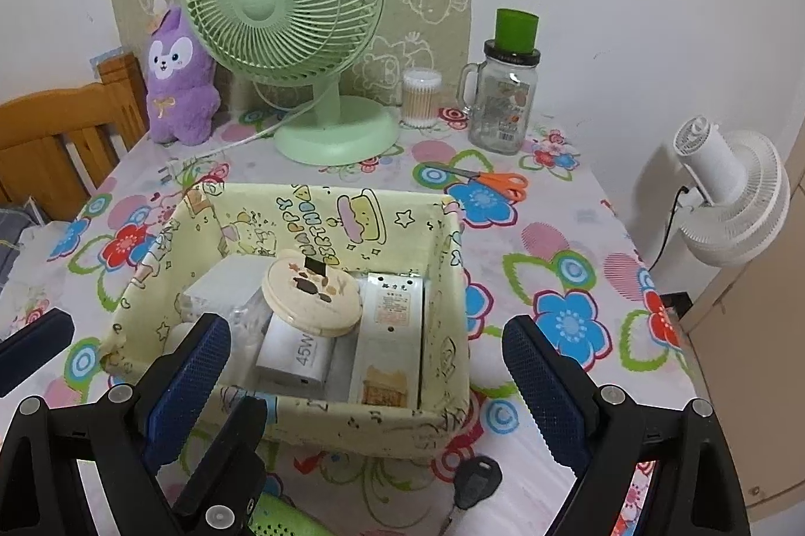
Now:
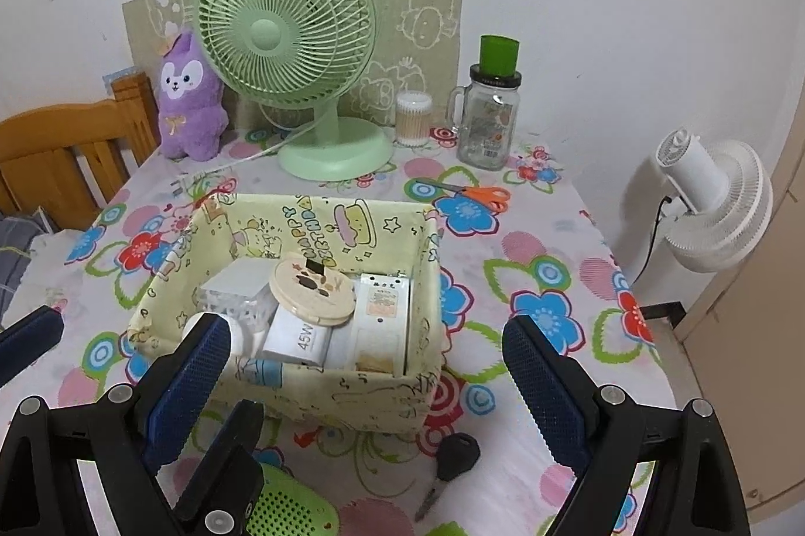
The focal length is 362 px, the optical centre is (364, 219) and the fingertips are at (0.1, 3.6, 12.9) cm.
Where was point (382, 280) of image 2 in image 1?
[392, 281]
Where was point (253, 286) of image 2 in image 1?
[244, 290]
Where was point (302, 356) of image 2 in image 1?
[302, 372]
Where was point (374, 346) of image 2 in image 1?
[385, 359]
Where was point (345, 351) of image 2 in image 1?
[350, 366]
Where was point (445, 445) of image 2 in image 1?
[464, 469]
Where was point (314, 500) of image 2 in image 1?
[318, 532]
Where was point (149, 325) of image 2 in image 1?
[124, 342]
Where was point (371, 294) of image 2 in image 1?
[380, 298]
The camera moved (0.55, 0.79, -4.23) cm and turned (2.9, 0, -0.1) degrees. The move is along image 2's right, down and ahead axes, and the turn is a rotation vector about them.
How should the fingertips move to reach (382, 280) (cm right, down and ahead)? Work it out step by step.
Same point in image 1: (392, 281)
Lens distortion: small
Without the rotation = (392, 281) rotated by (-2.9, 0, 0.1) degrees = (392, 300)
Disparity in y = 300 − 280 = 20 px
Pixels from centre = 300 − 219 = 81 px
Depth = (focal length × move down − pixels from centre × move ahead) / disparity = (362 × 0.79 − 81 × (-4.23)) / 20 = (285.98 − (-342.63)) / 20 = 628.61 / 20 = 31.4 cm
Right of the camera = (x − centre x) × depth / focal length = (382 − 364) × 31.4 / 362 = 1.6 cm
Down from the camera = (y − centre y) × depth / focal length = (280 − 219) × 31.4 / 362 = 5.3 cm
From the fingertips = (right, down, depth) − fingertips = (1.6, 5.3, 31.4) − (0.1, 3.6, 12.9) = (1.5, 1.7, 18.5) cm
Would closing now pinch that exact spot? no
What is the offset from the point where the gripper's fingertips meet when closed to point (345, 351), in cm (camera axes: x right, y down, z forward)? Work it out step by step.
Same point in image 1: (350, 366)
Lens distortion: small
Without the rotation = (350, 366) rotated by (-2.9, 0, 0.1) degrees = (349, 388)
Disparity in y = 388 − 351 = 37 px
Pixels from centre = 388 − 219 = 169 px
Depth = (focal length × move down − pixels from centre × move ahead) / disparity = (362 × 0.79 − 169 × (-4.23)) / 37 = (285.98 − (-714.87)) / 37 = 1000.85 / 37 = 27.1 cm
Right of the camera ≈ -1.6 cm
Down from the camera ≈ 10.4 cm
From the fingertips = (right, down, depth) − fingertips = (-1.6, 10.4, 27.1) − (0.1, 3.6, 12.9) = (-1.7, 6.8, 14.2) cm
Would closing now pinch that exact spot? no
